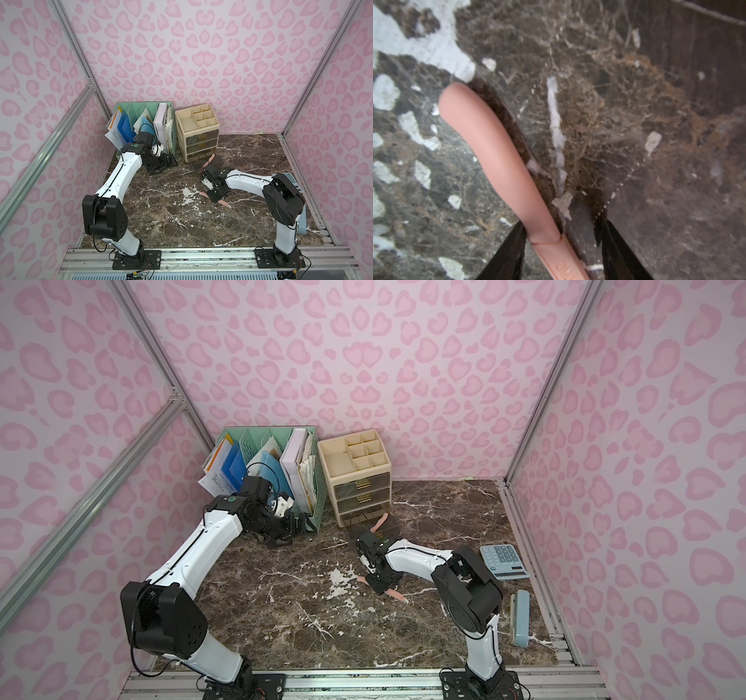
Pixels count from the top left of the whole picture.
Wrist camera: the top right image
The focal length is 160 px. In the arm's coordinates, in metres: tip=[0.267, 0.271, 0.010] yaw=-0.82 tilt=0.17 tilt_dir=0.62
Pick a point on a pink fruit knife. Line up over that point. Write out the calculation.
Pink fruit knife: at (494, 154)
Going straight down, the gripper lands at: (563, 230)
Offset right in the picture ≈ -0.031 m
Offset up in the picture ≈ 0.048 m
Picture right, in the arm's axes = (cos(yaw), sin(yaw)) = (cos(-0.82), sin(-0.82)) = (0.682, -0.731)
Picture up, in the arm's axes = (-sin(yaw), cos(yaw)) = (0.731, 0.682)
Move = offset right * picture right + offset up * picture up = -0.031 * (0.682, -0.731) + 0.048 * (0.731, 0.682) = (0.014, 0.055) m
Target = tip + move = (0.267, 0.271) + (0.014, 0.055) = (0.281, 0.326) m
Length of the move = sqrt(0.014^2 + 0.055^2) = 0.057 m
Lined up already (within 0.02 m)? 0.057 >= 0.02, so no
